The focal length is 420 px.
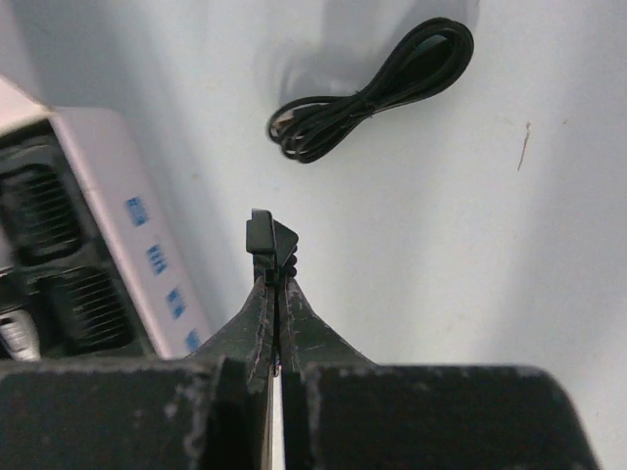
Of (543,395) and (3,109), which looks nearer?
(543,395)

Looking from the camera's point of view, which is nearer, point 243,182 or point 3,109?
point 3,109

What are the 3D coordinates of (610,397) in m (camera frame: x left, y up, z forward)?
(-0.186, -0.102, 0.277)

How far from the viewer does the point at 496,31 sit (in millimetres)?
221

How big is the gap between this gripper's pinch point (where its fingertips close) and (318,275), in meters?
0.120

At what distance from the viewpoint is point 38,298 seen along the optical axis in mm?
234

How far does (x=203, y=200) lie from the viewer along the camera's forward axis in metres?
0.258

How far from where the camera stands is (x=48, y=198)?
0.216 m

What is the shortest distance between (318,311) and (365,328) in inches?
1.27

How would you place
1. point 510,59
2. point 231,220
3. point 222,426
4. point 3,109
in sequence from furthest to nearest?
point 231,220, point 510,59, point 3,109, point 222,426

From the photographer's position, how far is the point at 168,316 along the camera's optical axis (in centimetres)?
23.4

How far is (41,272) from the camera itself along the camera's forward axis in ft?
0.747

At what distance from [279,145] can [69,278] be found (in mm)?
142

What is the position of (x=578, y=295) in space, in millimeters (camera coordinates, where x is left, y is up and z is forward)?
(-155, -35, 259)

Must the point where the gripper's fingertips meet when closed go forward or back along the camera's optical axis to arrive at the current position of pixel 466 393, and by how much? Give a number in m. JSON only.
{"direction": "back", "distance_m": 0.115}

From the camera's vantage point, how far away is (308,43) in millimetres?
228

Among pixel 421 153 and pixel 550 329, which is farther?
pixel 550 329

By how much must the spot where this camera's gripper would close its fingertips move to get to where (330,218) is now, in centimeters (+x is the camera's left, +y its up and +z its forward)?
(-2.2, 2.7, 10.8)

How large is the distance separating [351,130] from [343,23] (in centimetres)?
5.6

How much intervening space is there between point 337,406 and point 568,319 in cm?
27.9

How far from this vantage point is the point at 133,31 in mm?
231

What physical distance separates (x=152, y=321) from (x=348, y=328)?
0.124m

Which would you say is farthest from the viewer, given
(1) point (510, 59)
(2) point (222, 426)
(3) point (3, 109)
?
(1) point (510, 59)

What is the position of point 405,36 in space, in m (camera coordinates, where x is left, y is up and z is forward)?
(-0.045, 0.098, 0.212)

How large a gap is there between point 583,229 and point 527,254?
1.23 inches

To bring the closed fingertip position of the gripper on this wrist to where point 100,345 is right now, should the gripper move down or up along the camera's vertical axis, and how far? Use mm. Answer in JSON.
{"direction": "down", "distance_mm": 47}

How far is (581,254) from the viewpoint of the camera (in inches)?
9.89
